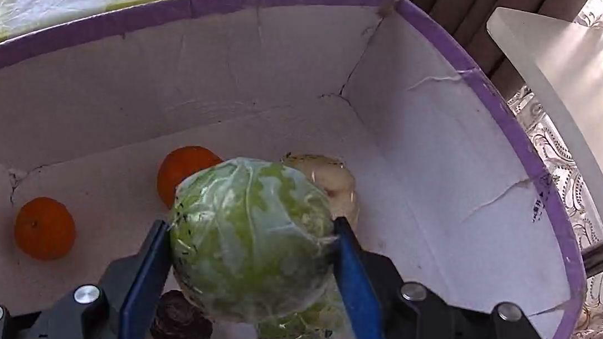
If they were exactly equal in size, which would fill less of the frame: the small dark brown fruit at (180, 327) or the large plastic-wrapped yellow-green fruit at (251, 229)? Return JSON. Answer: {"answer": "the small dark brown fruit"}
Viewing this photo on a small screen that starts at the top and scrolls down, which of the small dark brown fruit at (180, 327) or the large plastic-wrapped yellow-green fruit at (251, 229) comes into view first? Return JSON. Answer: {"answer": "the large plastic-wrapped yellow-green fruit"}
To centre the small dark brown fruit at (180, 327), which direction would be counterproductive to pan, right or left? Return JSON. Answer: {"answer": "right"}
